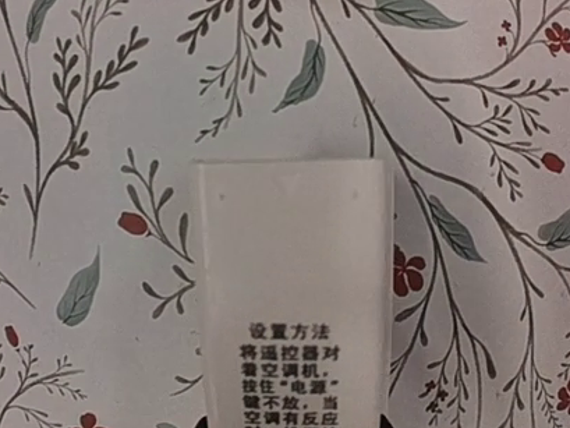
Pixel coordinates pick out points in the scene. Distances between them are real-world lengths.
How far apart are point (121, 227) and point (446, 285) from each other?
4.38 inches

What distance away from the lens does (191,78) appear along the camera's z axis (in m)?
0.152

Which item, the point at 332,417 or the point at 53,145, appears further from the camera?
the point at 53,145

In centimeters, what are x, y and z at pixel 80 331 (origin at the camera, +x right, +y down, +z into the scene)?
(-7.4, 4.3, 15.8)

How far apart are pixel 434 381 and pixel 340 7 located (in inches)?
5.21

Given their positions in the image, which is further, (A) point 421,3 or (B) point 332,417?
(A) point 421,3

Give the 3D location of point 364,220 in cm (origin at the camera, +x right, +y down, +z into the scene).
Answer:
(1.1, 0.1, 6.7)

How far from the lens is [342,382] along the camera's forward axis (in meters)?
0.070

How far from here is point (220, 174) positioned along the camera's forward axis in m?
0.068

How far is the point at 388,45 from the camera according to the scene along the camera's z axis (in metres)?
0.149

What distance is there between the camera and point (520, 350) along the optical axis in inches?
5.98

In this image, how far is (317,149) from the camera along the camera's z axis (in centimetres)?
15.2

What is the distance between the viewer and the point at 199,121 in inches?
6.02

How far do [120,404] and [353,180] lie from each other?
13.8cm

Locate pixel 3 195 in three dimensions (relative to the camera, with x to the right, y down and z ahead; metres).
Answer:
(-0.106, -0.006, 0.157)

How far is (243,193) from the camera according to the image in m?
0.068

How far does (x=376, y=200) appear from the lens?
0.217 feet

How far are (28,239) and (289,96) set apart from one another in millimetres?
107

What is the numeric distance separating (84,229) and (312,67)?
96mm

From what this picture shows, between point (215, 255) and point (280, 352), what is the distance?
0.018 meters
